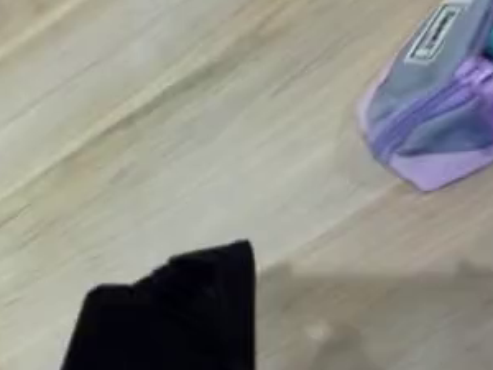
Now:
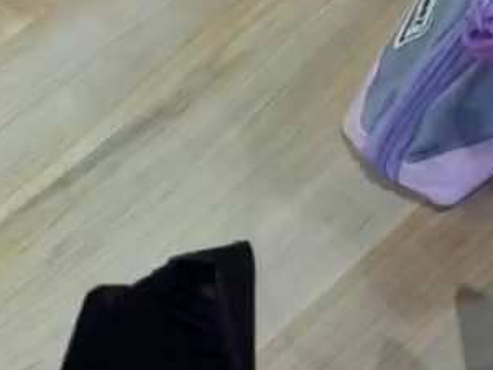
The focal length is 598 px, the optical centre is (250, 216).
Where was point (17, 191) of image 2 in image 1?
[95, 122]
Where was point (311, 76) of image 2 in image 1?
[338, 53]
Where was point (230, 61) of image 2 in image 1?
[274, 31]
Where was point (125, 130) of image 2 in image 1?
[181, 83]
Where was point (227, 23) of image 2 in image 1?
out of view
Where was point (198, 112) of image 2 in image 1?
[240, 74]
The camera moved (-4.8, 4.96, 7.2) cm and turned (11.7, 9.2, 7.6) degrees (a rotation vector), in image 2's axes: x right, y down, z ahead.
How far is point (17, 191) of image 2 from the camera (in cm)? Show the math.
Same point in image 1: (95, 122)
Lens distortion: small
Corrected for the turn = (95, 122) rotated by (-11.7, -9.2, -7.6) degrees = (-15, 272)
Shift in y = 272 - 191 = 81 px
Pixels from centre = 272 - 216 = 56 px
Depth = (focal length * move down - pixels from centre * move ahead) / shift = (598 * 4.96 - 56 * 7.2) / 81 = (2966.08 - 403.2) / 81 = 2562.88 / 81 = 31.6 cm
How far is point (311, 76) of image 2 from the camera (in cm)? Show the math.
Same point in image 1: (338, 53)
Lens distortion: small
Corrected for the turn = (338, 53) rotated by (-11.7, -9.2, -7.6) degrees = (227, 176)
Shift in y = 176 - 76 = 100 px
Pixels from centre = 176 - 216 = -40 px
Depth = (focal length * move down - pixels from centre * move ahead) / shift = (598 * 4.96 - (-40) * 7.2) / 100 = (2966.08 - (-288)) / 100 = 3254.08 / 100 = 32.5 cm
